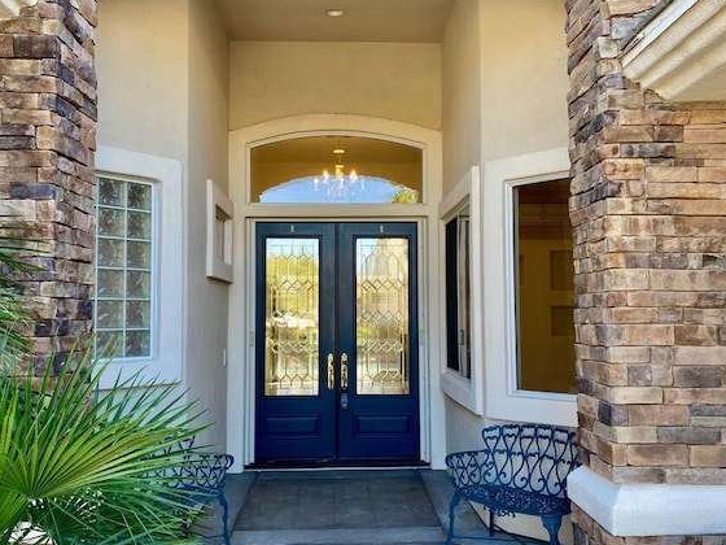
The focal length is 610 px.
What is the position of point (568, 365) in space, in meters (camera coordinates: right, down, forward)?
(1.44, 0.65, 4.23)

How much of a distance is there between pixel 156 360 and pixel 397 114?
133 inches

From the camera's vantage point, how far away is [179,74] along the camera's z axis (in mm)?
4425

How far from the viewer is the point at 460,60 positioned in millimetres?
5168

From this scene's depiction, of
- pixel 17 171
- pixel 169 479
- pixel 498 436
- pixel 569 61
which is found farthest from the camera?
pixel 498 436

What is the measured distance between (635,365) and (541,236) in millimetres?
1989

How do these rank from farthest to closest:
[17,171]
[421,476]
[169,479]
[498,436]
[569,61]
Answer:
[421,476]
[498,436]
[569,61]
[17,171]
[169,479]

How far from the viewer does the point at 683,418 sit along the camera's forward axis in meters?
2.50

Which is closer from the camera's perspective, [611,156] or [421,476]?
[611,156]

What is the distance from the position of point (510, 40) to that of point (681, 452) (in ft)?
10.2

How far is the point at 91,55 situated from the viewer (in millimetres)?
2879

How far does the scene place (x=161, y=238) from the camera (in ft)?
14.3

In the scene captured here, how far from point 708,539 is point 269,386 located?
4.30m

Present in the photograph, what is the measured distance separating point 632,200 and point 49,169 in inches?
94.8

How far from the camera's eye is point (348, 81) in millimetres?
6120

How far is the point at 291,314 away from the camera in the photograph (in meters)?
6.11

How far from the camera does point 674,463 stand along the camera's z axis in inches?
98.0

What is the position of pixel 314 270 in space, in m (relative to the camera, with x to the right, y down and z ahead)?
(-0.49, -0.02, 6.13)

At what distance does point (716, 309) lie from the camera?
2.55 m

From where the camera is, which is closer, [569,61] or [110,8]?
[569,61]

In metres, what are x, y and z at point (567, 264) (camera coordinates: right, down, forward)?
(1.46, -0.06, 4.34)

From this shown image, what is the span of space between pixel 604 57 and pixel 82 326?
2555 mm
